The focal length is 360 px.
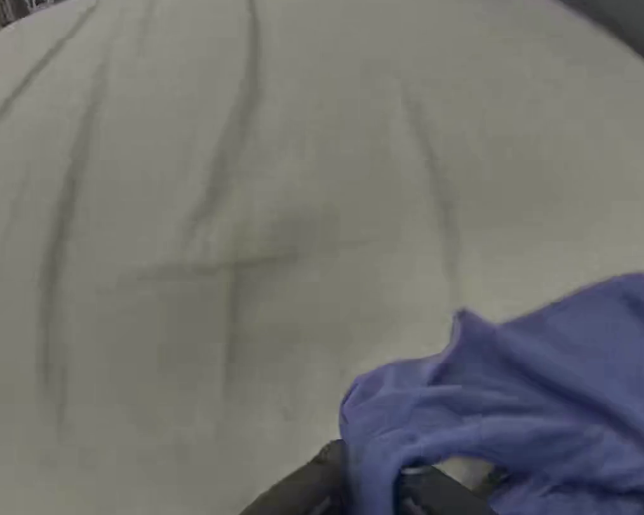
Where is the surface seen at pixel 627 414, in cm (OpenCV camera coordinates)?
(17.6, 9.0, 14.5)

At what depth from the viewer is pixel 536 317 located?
0.637 feet

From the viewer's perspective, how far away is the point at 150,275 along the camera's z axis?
0.213m

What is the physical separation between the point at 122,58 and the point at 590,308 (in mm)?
558

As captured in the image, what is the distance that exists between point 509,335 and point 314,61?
13.21 inches

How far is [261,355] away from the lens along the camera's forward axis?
187mm

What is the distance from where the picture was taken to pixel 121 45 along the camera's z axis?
1.354 ft

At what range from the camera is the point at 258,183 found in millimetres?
255

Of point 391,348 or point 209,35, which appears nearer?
point 391,348

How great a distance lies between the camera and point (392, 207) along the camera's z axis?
0.806ft

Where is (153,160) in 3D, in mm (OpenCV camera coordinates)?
(-137, -79, 269)

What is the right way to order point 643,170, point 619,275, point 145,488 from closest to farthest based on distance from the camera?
1. point 145,488
2. point 619,275
3. point 643,170

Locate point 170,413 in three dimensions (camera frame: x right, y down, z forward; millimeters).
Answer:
(-81, 80, 169)

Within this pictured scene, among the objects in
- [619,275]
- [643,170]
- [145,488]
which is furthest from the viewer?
[643,170]

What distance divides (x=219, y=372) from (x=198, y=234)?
3.69 inches

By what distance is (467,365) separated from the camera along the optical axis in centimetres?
18.2

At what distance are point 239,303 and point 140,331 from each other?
62 millimetres

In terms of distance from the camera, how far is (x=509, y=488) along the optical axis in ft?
0.459

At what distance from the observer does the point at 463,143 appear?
0.291 meters

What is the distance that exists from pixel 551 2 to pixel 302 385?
4.050 ft

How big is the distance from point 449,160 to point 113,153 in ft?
0.932

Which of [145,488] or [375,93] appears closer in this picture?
[145,488]

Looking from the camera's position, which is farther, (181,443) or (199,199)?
(199,199)
